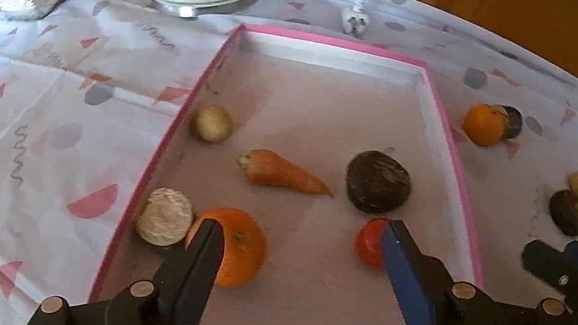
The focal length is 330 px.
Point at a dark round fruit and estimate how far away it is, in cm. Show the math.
Location: (378, 186)
Endpoints: (352, 159), (399, 206)
Size in pixels = sqrt((399 - 352)^2 + (206 - 159)^2) = 66 px
Real size: about 4.1 cm
Distance = focal length * real size / size in pixels = 330 * 4.1 / 66 = 20.5 cm
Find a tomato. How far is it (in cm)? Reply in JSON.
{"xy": [367, 241], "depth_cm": 16.5}
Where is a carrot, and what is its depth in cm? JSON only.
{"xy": [264, 167], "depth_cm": 19.2}
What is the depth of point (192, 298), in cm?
7.7
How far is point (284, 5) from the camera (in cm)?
41.2
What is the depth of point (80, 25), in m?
0.33
